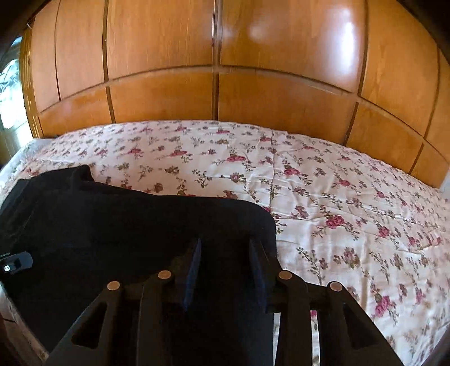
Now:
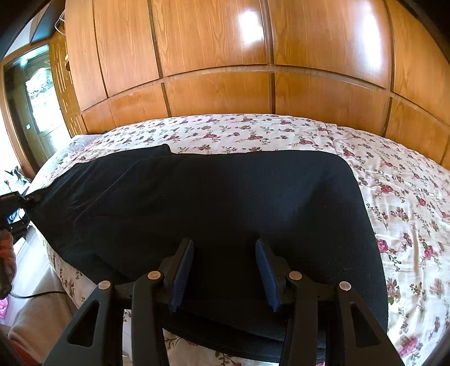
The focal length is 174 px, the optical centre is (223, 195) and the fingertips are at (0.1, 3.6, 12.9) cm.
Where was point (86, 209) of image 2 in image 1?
[14, 239]
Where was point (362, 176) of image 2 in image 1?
[302, 205]
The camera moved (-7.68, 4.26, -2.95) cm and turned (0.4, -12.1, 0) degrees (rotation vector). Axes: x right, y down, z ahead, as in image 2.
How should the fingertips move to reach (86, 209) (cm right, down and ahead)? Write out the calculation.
In image 1: (14, 239)
Lens distortion: too large to triangulate
Depth by eye: about 18.6 cm
Right of the camera: about -19.3 cm
Down from the camera: about 1.9 cm
From the fingertips = (right, down, depth) - fingertips = (-19.3, 1.9, 18.6) - (0.1, 3.6, 12.9) = (-19.4, -1.7, 5.7) cm
Between the fingers? no
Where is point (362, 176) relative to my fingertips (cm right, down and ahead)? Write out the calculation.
In image 1: (302, 205)
Lens distortion: too large to triangulate
Depth by eye: about 20.0 cm
Right of the camera: about 21.2 cm
Down from the camera: about -2.9 cm
From the fingertips = (right, down, depth) - fingertips = (21.2, -2.9, 20.0) - (0.1, 3.6, 12.9) = (21.1, -6.5, 7.1) cm
Between the fingers? no
